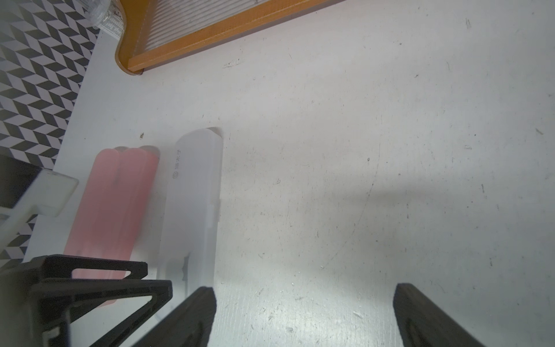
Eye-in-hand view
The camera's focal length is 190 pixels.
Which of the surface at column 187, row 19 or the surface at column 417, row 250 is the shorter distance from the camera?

surface at column 417, row 250

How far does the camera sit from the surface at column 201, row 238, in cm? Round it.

23

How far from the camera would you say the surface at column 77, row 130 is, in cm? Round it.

41

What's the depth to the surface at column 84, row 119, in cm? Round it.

41

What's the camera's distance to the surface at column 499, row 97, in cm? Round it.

15

